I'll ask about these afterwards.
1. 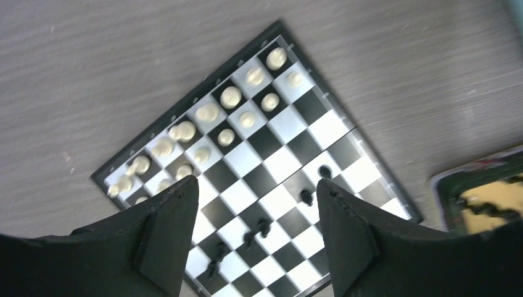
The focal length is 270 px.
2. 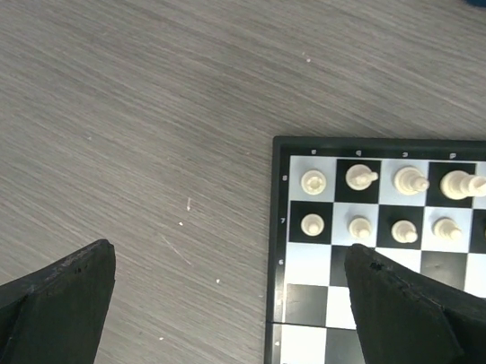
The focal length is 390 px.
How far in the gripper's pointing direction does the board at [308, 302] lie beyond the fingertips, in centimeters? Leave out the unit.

4.9

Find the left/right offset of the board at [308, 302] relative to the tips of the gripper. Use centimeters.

right by 5.8

